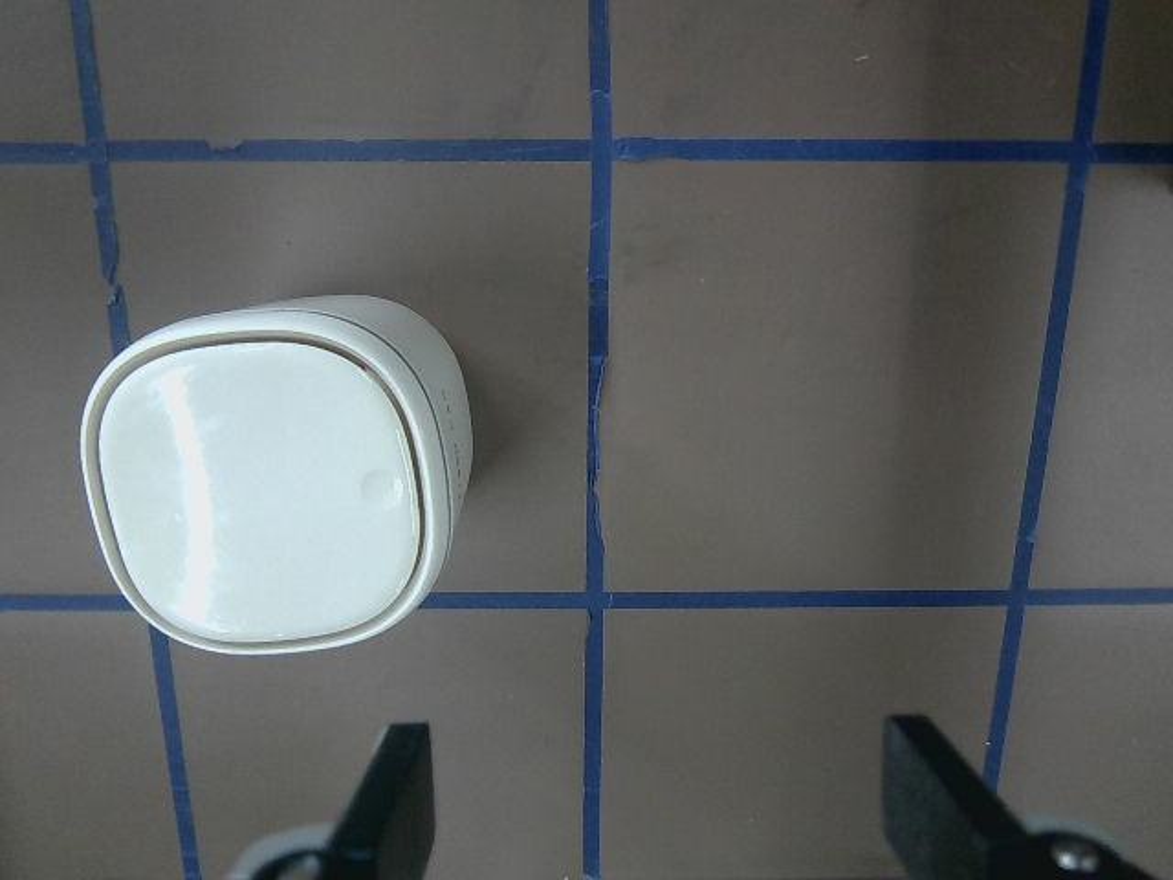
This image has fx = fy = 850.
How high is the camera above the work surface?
43.6 centimetres.
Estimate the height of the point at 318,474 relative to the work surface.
13.7 centimetres.
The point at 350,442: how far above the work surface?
13.7 centimetres.
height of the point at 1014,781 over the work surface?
0.0 centimetres.
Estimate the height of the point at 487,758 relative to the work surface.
0.0 centimetres.
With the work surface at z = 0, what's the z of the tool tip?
29.7 centimetres.
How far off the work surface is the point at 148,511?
13.8 centimetres.
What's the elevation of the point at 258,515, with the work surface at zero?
13.7 centimetres.
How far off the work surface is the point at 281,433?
13.7 centimetres.
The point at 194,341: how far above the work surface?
13.7 centimetres.
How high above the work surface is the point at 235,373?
13.8 centimetres.
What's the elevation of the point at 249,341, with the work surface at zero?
13.7 centimetres.
